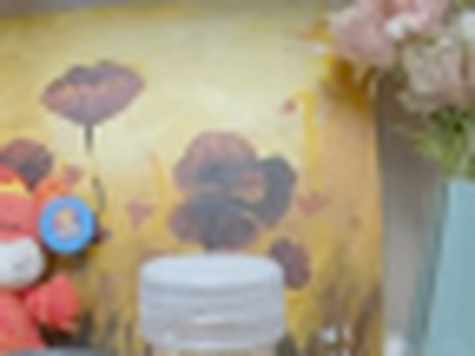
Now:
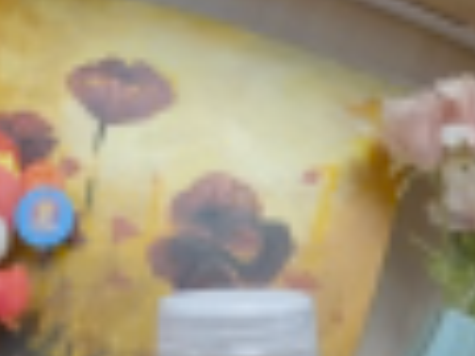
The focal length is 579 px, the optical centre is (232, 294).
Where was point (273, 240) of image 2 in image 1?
[275, 174]
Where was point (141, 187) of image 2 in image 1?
[142, 169]
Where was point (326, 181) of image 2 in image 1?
[303, 106]
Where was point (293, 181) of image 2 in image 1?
[274, 116]
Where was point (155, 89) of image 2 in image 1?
[122, 80]
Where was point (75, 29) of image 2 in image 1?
[32, 54]
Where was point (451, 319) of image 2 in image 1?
[456, 190]
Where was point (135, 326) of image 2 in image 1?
hidden
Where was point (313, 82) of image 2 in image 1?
[260, 24]
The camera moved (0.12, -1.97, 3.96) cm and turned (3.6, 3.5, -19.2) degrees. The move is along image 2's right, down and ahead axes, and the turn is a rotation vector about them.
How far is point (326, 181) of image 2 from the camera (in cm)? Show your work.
Same point in image 1: (303, 106)
Lens distortion: too large to triangulate
Depth by eye ~ 53.2 cm
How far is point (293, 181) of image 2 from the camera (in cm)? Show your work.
Same point in image 1: (274, 116)
Lens distortion: too large to triangulate
Depth by eye ~ 53.1 cm
